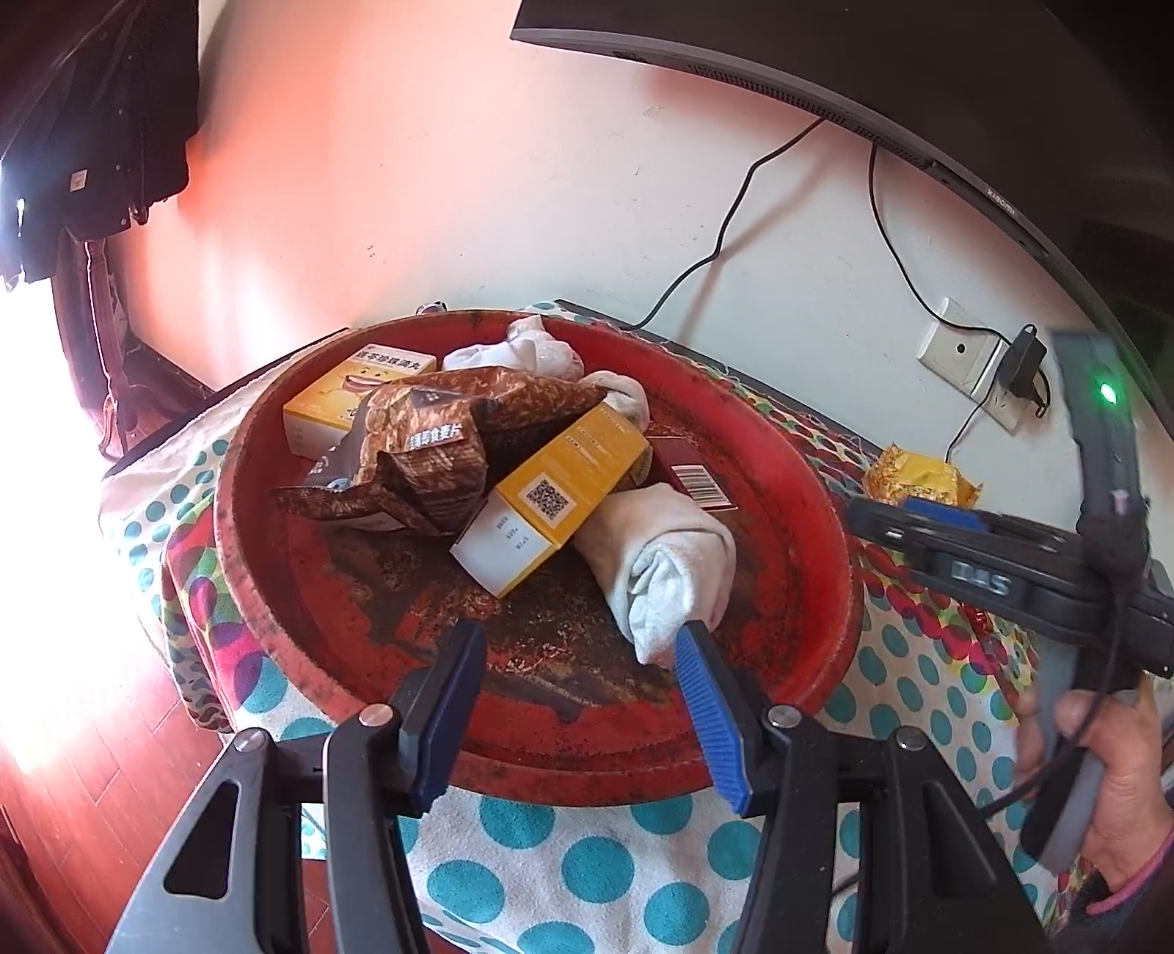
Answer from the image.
[request] gripper aperture needed for the yellow box located at (544, 501)? No need to be exact.
[reply] 0.03 meters
[request] What's the physical length of the yellow box located at (544, 501)? No need to be exact.
[reply] 0.10 meters
[request] Which of the brown snack bag located at (425, 448) and the round red tray located at (572, 723) is the camera farther from?
[reply] the round red tray
